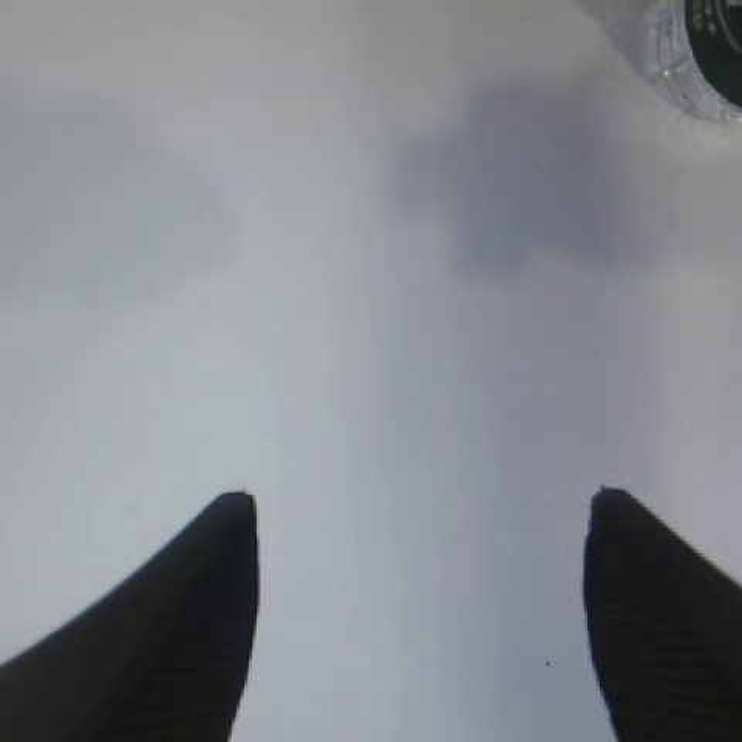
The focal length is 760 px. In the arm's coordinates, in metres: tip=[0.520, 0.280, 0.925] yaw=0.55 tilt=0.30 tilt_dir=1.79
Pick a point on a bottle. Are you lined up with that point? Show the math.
Bottle: at (733, 61)
Where the gripper would land: (373, 399)
Error right in the image ~ 0.102 m
Error up in the image ~ 0.107 m
Image right, in the arm's axes = (cos(yaw), sin(yaw)) = (cos(0.55), sin(0.55)) = (0.853, 0.523)
Image up, in the arm's axes = (-sin(yaw), cos(yaw)) = (-0.523, 0.853)
Move = error right * image right + error up * image up = 0.102 * (0.853, 0.523) + 0.107 * (-0.523, 0.853) = (0.031, 0.145) m
Target = tip + move = (0.520, 0.280) + (0.031, 0.145) = (0.551, 0.425) m
Distance to move = sqrt(0.031**2 + 0.145**2) = 0.148 m
Lined up (within 0.02 m)? 0.148 >= 0.02, so no
